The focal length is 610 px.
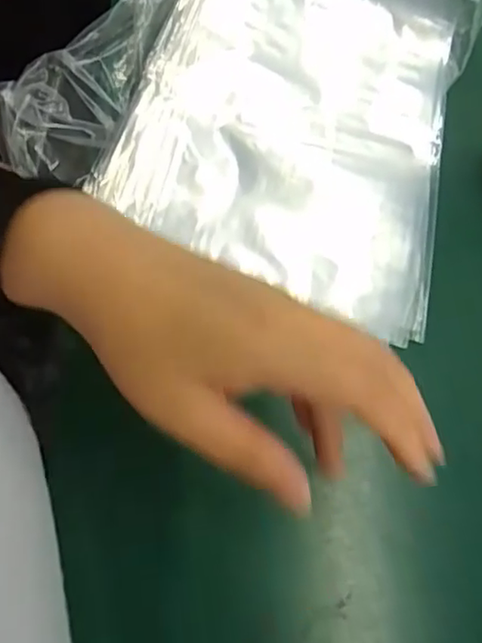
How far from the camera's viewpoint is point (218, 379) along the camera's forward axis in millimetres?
220

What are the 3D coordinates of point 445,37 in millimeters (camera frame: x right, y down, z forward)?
(141, -199, 408)

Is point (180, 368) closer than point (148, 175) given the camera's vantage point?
Yes

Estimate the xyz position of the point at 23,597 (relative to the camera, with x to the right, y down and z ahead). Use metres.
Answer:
(-0.073, 0.088, 0.213)

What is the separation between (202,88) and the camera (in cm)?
36.3

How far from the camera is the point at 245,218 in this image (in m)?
0.355

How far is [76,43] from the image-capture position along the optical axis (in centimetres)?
35.2

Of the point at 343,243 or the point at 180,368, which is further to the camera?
the point at 343,243

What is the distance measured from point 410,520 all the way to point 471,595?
0.157 ft

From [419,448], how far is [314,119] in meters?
0.229

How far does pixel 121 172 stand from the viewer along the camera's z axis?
13.43 inches

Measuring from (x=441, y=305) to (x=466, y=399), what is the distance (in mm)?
62

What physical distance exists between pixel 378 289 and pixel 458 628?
0.654ft

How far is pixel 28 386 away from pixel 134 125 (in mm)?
170

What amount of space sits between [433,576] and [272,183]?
0.833 feet

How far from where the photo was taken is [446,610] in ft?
1.311

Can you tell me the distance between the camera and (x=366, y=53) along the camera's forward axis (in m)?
0.395

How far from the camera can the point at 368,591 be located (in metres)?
0.320

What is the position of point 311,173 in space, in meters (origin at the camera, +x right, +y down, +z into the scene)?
(0.042, -0.092, 0.365)

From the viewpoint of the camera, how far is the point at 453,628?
0.395 metres
